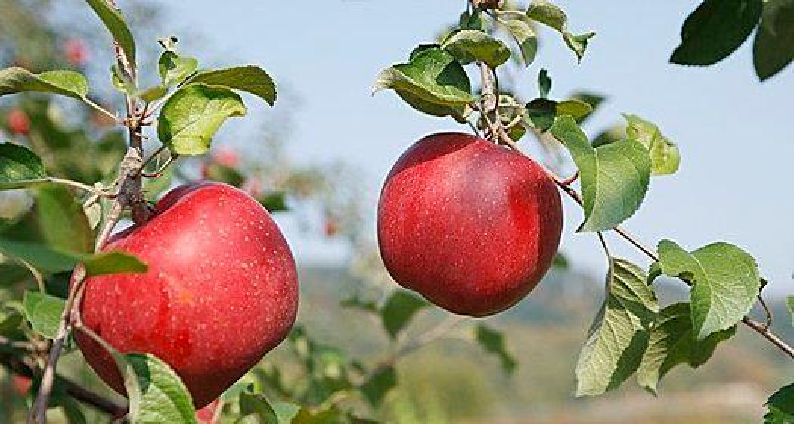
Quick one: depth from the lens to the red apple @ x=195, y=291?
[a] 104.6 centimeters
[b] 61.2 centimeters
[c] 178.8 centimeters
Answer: [b]
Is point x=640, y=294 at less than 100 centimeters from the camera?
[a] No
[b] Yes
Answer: [b]
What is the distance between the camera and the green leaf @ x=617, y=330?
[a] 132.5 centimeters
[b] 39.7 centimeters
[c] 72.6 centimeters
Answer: [c]
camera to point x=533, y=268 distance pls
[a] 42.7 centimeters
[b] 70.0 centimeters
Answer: [b]
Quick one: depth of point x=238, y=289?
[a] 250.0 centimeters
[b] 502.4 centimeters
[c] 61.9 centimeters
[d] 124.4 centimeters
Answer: [c]
